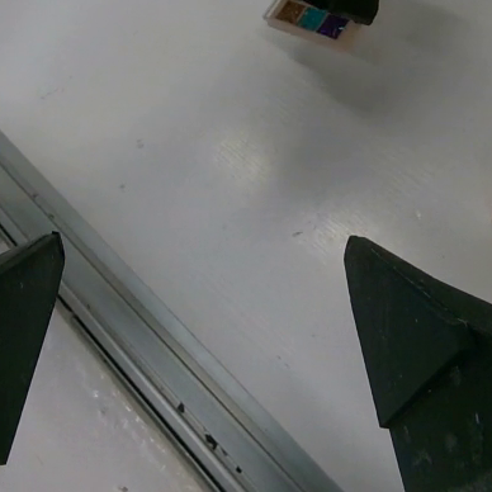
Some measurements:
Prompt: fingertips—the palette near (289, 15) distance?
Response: 0.276 metres

